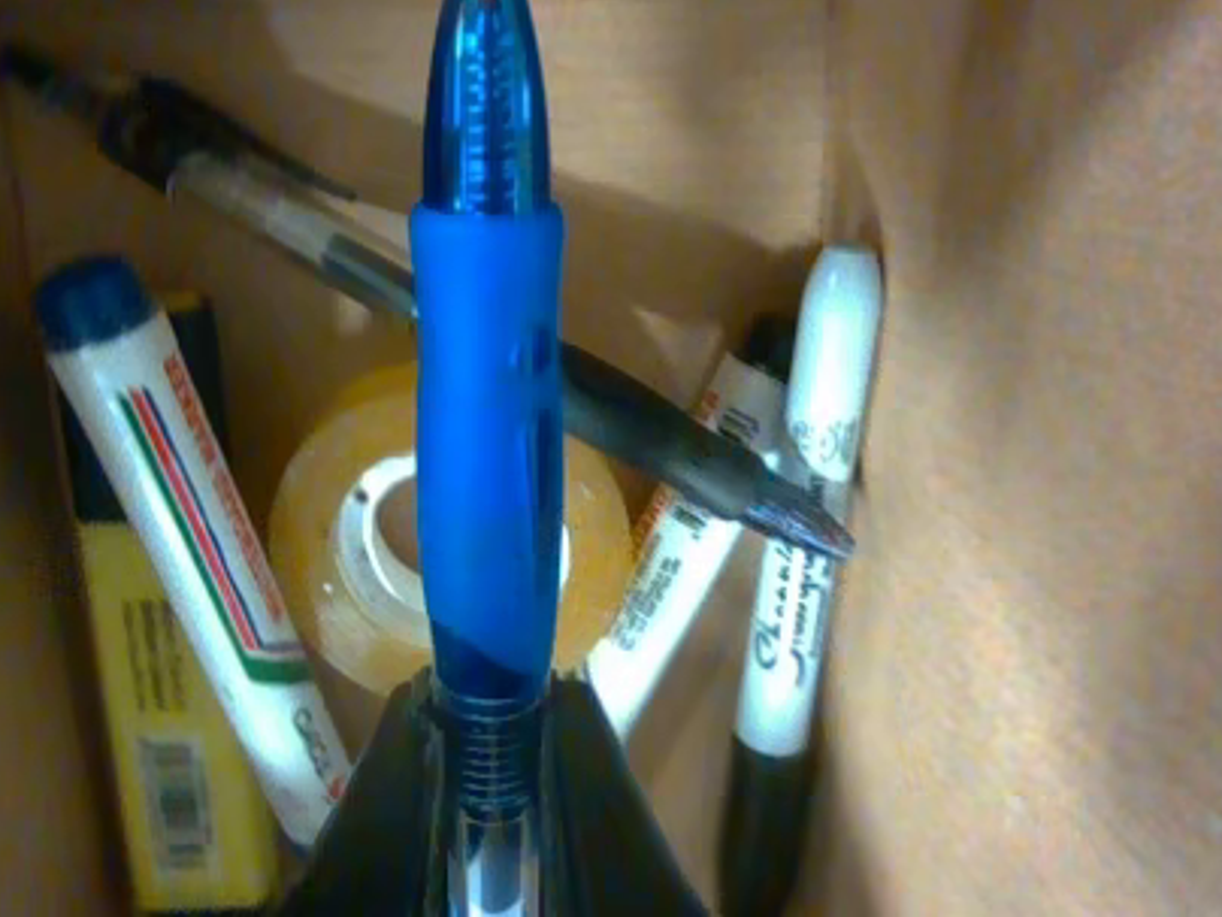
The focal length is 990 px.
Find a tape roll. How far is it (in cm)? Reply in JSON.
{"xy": [343, 503], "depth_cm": 15.4}
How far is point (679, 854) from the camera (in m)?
0.194
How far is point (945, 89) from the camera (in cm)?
12.3
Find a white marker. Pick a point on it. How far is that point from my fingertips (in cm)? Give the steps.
Where the fingertips would meet: at (497, 729), depth ~ 9.5 cm
White marker: at (107, 331), depth ~ 12.9 cm
Ahead = object depth - fingertip depth = 12.9 - 9.5 = 3.4 cm
Right of the fingertips ~ -5.2 cm
Down from the fingertips ~ -4.0 cm
Straight-line distance = sqrt(ahead**2 + right**2 + down**2) = sqrt(3.4**2 + (-5.2)**2 + (-4.0)**2) = 7.4 cm
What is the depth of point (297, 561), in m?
0.155
